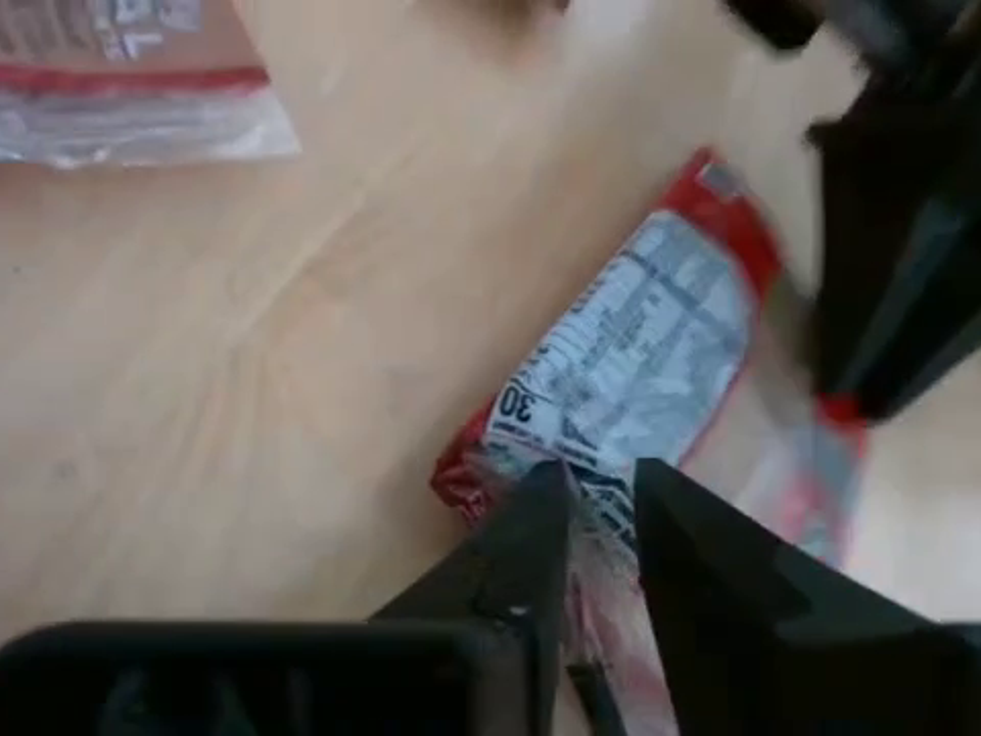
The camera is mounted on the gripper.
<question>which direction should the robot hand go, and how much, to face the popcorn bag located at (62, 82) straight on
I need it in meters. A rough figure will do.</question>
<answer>left by 0.08 meters, up by 0.06 meters</answer>
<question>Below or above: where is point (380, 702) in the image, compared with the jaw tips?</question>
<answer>below</answer>
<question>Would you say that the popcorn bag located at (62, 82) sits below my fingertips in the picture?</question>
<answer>no</answer>
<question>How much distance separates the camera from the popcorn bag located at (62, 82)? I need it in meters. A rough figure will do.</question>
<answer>0.10 meters</answer>
